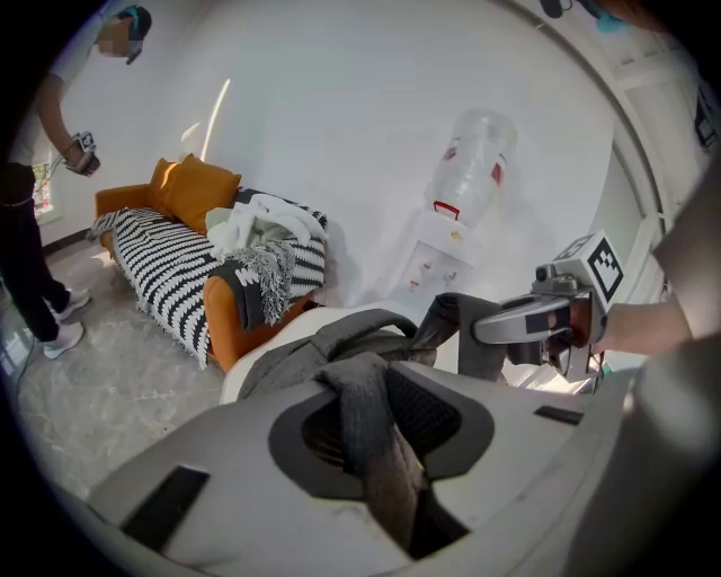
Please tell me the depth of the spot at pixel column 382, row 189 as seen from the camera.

0.757 metres.

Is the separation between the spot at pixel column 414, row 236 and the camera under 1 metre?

Yes.

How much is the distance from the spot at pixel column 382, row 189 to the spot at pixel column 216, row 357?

0.930 metres.

